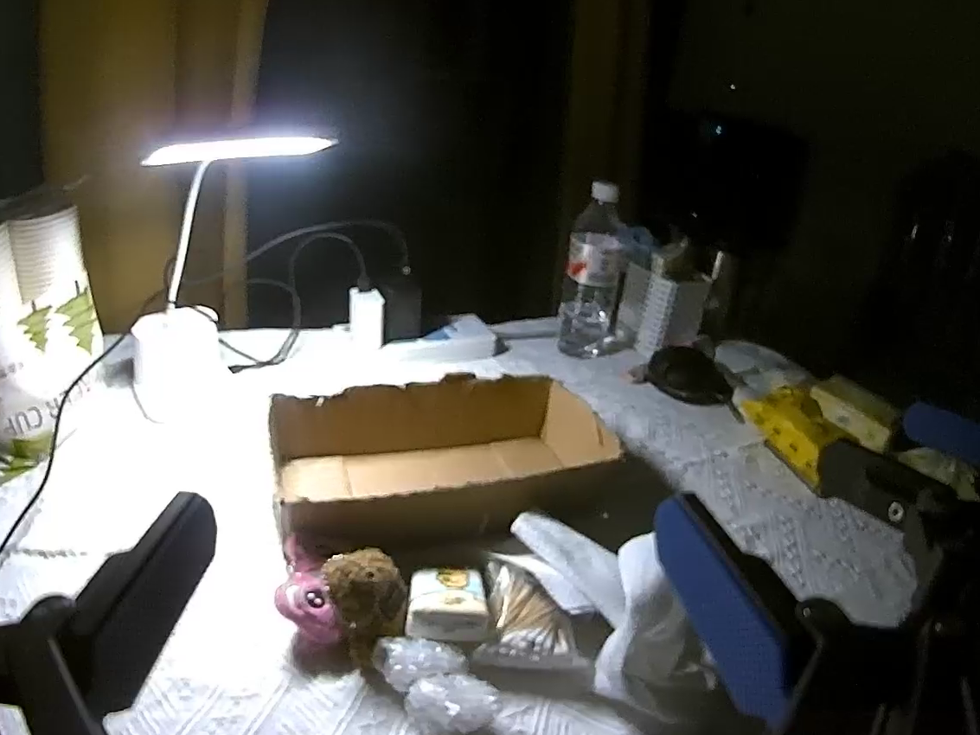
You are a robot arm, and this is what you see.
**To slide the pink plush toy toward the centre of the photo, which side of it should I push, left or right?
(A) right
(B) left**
(B) left

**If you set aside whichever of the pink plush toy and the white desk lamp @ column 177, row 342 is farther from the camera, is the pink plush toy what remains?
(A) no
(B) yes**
(B) yes

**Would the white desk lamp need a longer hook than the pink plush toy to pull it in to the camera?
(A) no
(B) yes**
(B) yes

